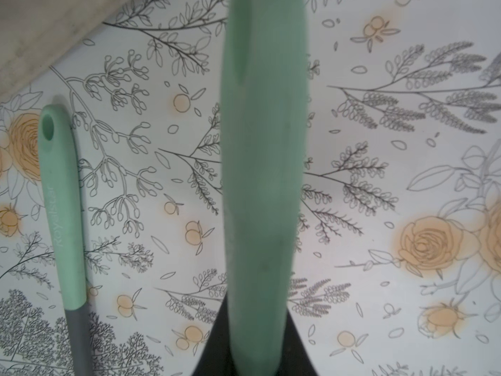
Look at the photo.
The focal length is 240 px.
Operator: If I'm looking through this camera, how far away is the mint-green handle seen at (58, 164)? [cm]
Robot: About 13.1cm
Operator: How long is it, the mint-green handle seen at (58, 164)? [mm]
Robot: About 114mm
